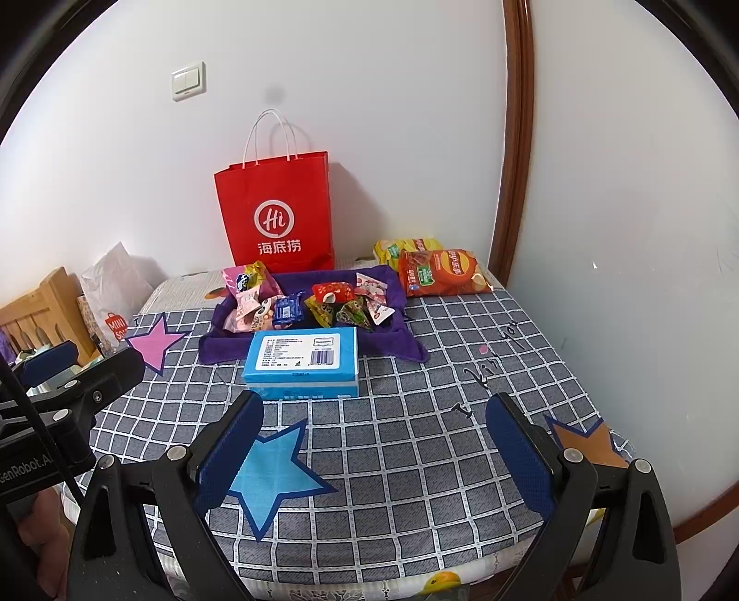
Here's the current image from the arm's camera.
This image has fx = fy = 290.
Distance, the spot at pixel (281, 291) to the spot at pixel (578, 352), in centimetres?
about 67.4 cm

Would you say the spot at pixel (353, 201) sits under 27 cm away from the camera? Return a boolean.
false

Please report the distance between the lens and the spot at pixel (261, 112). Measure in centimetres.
about 48.0 cm

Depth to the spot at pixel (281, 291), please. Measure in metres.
about 0.578 m

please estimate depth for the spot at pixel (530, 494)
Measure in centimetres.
about 6.7 cm

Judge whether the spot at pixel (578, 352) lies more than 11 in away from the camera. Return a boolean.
true

